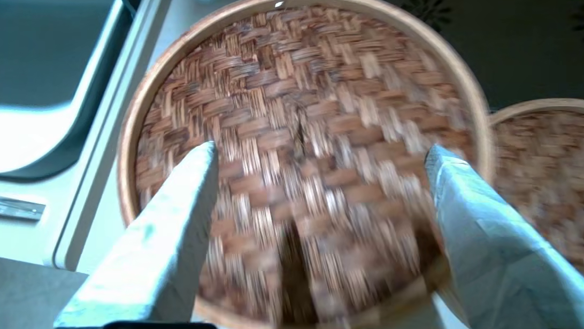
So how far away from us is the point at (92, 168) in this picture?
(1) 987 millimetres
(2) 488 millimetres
(2) 488 millimetres
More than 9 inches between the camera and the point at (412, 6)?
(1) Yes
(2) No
(1) Yes
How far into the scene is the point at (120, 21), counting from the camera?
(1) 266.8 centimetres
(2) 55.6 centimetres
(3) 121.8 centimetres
(2) 55.6 centimetres
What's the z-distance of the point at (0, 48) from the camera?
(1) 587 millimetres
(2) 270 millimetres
(1) 587 millimetres
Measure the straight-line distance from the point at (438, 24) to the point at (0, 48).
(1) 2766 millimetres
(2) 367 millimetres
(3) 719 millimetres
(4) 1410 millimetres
(3) 719 millimetres
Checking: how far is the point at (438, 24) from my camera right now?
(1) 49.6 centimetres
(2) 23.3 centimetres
(1) 49.6 centimetres
